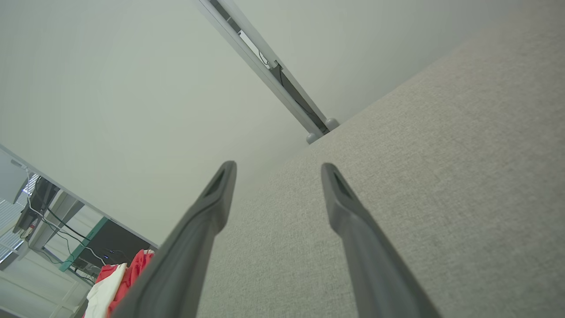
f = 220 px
Need to know if pixel 323,225 is further from the camera than pixel 355,21.
No
Distance of pixel 443,300 from the lens?
138 mm
Where along the depth axis is pixel 106,238, counting from the camera?
1980 mm
What's the spatial distance between pixel 265,188 and pixel 355,21?
532 mm
I'd like to know which is nearer the camera: pixel 280,194 or pixel 265,188.
Pixel 280,194
I want to know how far pixel 484,149 is from the camera.
182 mm
Pixel 106,238 to pixel 280,194, how far?
2385 mm
